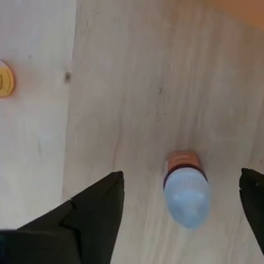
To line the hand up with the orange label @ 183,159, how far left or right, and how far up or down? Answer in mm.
Right: 2 mm, then up: 7 mm
